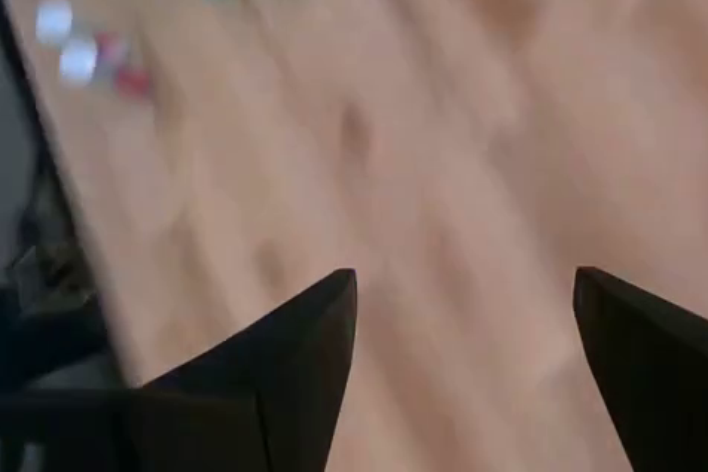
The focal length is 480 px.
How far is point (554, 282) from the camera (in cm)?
29.6
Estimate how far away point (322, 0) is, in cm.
36.1
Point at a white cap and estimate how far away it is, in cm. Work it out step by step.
Position in the image: (81, 49)
Edge pixels: (60, 61), (97, 61)
Span in the image = 97 − 60 = 37 px
Real span ≈ 2.7 cm
Depth = focal length × real span / span in the image = 480 × 2.7 / 37 = 35.0 cm
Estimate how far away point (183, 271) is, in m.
0.369
